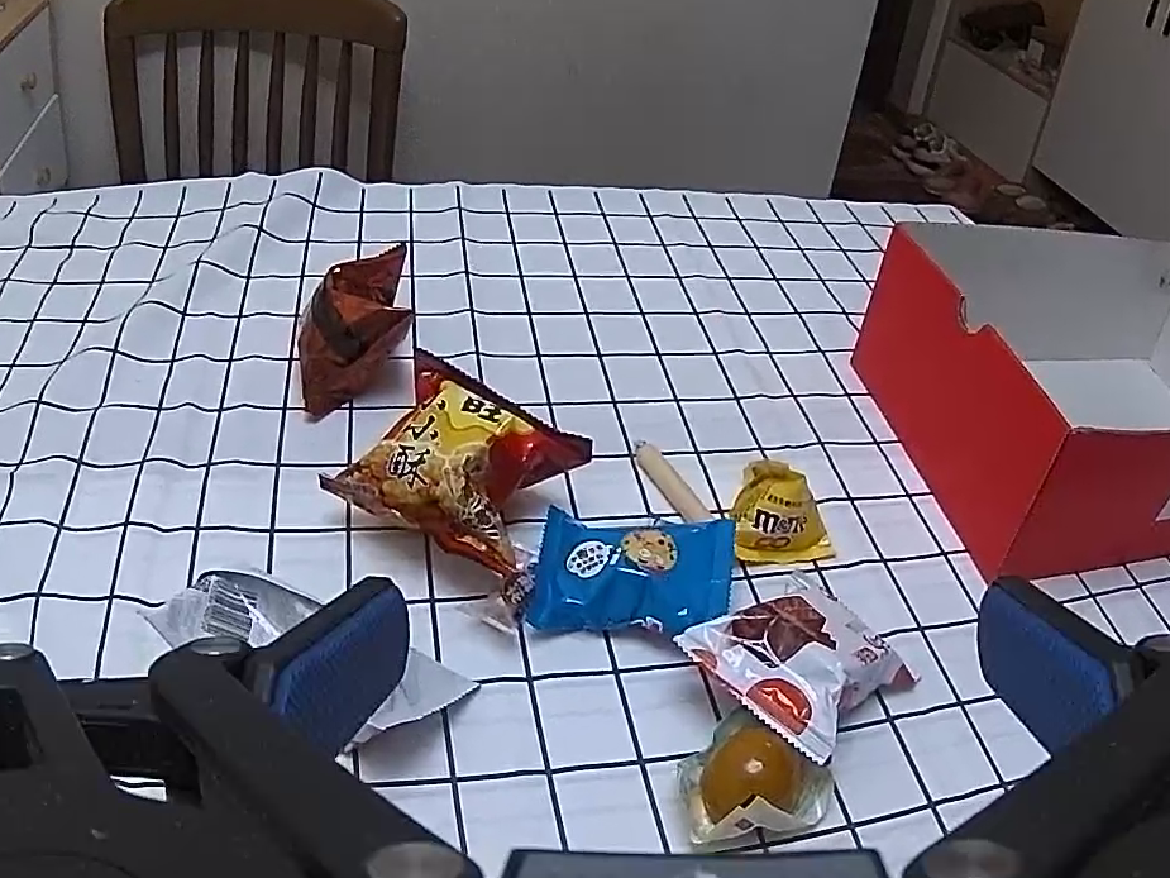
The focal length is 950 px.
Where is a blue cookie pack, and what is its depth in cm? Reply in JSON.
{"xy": [665, 577], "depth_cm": 40.6}
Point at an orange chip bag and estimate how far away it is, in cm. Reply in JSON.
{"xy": [462, 452], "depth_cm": 41.0}
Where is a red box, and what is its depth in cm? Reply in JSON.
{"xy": [1094, 400], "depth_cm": 64.7}
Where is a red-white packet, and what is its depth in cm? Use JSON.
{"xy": [800, 657], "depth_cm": 36.9}
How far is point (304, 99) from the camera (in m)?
1.206
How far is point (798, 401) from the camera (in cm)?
58.9
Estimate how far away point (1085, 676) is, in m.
0.106
